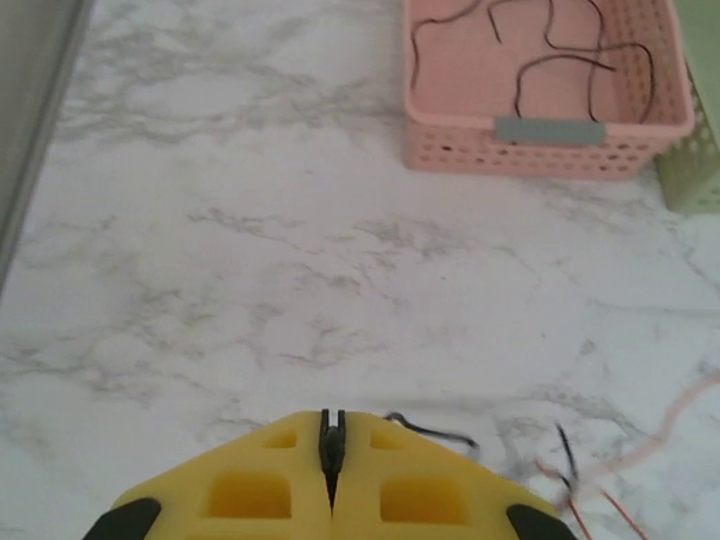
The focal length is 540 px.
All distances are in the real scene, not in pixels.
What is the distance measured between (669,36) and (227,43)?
0.39 m

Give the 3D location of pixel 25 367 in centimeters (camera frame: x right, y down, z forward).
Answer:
(-25.5, 7.4, 39.0)

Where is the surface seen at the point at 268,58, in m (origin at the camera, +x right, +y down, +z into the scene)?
(-0.090, -0.207, 0.522)

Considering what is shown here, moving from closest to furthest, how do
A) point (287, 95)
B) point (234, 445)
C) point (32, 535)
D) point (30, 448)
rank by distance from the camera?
1. point (234, 445)
2. point (32, 535)
3. point (30, 448)
4. point (287, 95)

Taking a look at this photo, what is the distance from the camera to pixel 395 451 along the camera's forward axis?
7.8 centimetres

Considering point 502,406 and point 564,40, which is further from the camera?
point 564,40

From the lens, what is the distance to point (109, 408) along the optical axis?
38.0cm

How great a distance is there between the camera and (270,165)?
18.53 inches

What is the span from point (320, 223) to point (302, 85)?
150 mm

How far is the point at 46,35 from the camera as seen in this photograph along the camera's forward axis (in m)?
0.55

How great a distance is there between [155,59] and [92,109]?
0.08 meters

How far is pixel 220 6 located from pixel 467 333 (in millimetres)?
417

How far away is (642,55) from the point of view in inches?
18.49

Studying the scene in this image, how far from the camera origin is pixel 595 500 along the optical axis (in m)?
0.37

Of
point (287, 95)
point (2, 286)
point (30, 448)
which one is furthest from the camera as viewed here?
point (287, 95)

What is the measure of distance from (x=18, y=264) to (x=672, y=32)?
55.6 centimetres

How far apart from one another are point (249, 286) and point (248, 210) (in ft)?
0.23

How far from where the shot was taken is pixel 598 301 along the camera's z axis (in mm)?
428

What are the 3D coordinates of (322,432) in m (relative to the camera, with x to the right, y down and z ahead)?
(-0.006, 0.025, 0.082)

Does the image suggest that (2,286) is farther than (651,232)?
No

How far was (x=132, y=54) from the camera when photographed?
521 mm

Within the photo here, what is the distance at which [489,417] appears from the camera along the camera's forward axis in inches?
15.30
